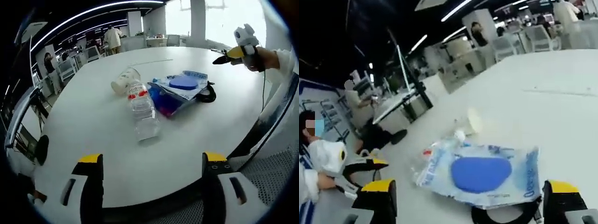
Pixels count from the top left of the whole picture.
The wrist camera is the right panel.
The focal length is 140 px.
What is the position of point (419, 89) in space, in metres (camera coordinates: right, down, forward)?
(-0.177, -0.140, 0.840)

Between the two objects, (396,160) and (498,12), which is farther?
(498,12)

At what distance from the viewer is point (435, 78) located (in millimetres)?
2251

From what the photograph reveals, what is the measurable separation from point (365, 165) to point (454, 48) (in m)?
5.396

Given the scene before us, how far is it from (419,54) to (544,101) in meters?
5.474

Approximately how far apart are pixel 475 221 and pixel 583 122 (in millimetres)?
299

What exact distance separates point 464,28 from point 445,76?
205.9 cm

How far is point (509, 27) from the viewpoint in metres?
2.846

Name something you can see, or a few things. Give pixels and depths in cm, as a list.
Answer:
- cup (475, 121): 37.4 cm
- packet (482, 172): 21.4 cm

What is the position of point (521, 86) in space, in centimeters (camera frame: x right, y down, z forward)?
(28.1, -10.4, 49.3)

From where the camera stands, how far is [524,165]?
0.192 meters

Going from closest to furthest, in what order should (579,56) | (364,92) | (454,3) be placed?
(579,56), (454,3), (364,92)

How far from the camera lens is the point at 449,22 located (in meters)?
4.619

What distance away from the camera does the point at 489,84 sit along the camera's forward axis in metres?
0.682

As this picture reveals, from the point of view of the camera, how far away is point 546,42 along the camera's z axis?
6.199 feet

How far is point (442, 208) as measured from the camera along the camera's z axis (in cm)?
22.6

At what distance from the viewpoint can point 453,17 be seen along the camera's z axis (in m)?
4.518
